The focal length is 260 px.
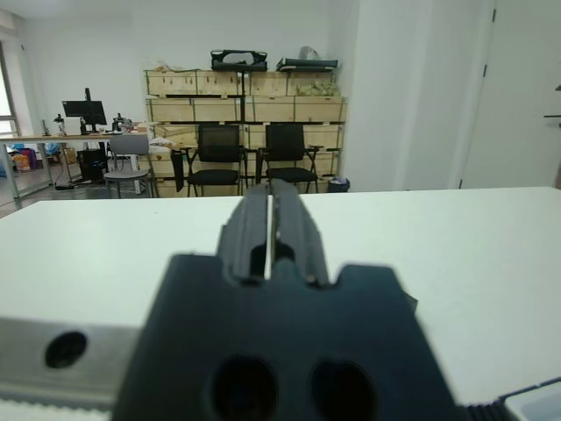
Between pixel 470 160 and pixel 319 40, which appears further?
pixel 319 40

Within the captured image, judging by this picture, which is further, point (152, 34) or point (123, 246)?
point (152, 34)

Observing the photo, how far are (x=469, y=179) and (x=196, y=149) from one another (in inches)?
104.11

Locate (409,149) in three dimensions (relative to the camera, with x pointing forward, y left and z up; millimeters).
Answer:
(2482, -1368, 603)

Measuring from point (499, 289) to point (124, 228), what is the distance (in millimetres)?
557

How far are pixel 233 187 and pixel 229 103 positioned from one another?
917mm

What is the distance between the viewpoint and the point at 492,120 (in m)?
2.104

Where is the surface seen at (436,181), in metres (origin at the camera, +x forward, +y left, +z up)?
(2.514, -1.642, 0.303)

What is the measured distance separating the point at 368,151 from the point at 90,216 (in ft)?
8.411

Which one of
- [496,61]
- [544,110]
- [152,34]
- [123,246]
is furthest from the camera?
[152,34]

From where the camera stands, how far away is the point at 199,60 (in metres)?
2.956

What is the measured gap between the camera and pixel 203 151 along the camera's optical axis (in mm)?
2725

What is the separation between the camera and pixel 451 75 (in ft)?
7.276

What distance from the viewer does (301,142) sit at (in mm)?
2678

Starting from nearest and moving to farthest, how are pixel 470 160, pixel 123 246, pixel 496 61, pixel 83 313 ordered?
pixel 83 313, pixel 123 246, pixel 496 61, pixel 470 160

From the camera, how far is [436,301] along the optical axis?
275 millimetres

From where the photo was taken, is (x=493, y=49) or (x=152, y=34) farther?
(x=152, y=34)

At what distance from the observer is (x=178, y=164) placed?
2.476 m

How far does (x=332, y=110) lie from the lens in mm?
2735

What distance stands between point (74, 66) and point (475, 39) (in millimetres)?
4384

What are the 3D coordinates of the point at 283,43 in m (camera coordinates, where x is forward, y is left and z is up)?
(2.911, -0.181, 1.906)

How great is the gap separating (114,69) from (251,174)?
229.3cm

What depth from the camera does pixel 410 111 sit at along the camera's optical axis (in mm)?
2392
